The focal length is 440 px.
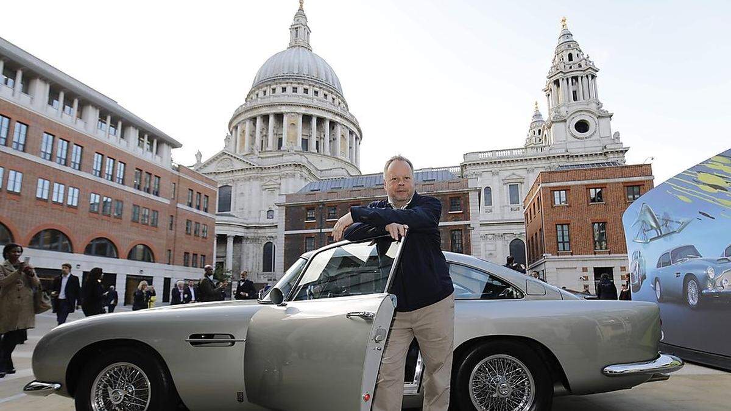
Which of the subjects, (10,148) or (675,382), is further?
(10,148)

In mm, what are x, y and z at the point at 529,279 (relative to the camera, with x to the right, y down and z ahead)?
(1626, 736, 4371)

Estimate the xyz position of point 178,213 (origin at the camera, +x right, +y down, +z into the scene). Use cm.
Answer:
(-1746, 74, 4128)

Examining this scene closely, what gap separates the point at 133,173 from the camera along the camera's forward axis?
36281mm

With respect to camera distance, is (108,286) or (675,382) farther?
(108,286)

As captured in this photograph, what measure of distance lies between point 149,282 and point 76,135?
1328cm

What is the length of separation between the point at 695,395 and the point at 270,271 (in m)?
59.7

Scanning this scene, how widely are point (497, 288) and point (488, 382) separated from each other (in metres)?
0.89

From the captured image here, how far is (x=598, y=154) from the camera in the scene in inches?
2138

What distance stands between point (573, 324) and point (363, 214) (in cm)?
248

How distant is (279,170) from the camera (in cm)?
6531

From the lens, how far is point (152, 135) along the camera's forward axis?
129 ft

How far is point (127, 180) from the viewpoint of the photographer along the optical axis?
3572 centimetres

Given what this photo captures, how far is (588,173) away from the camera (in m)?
32.3

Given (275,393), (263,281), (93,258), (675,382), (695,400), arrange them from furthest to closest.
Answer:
(263,281)
(93,258)
(675,382)
(695,400)
(275,393)

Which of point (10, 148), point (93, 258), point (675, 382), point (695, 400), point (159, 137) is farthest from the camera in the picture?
point (159, 137)

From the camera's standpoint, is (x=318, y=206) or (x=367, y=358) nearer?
(x=367, y=358)

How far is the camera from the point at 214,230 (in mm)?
47531

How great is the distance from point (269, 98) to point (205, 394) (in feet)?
260

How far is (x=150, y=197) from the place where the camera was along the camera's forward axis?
37.9 metres

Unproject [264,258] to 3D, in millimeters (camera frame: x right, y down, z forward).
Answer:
(-14242, 7442, 61969)

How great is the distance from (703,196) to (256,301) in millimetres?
6650

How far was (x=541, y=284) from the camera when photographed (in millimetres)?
4348
